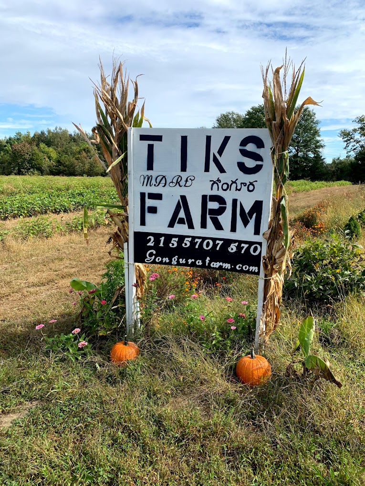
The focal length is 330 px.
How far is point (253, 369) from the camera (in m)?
2.689
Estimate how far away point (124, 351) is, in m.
2.975
